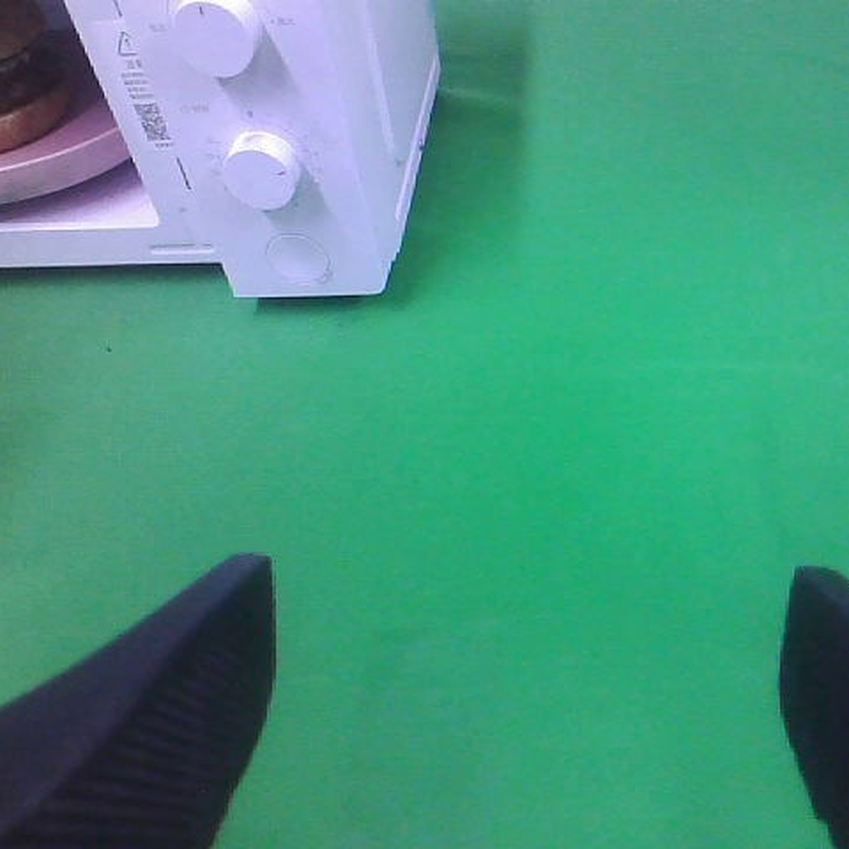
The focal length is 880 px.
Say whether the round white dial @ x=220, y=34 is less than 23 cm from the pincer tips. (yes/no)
no
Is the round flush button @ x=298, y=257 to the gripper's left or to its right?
left
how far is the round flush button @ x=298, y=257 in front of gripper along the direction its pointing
40.2 cm
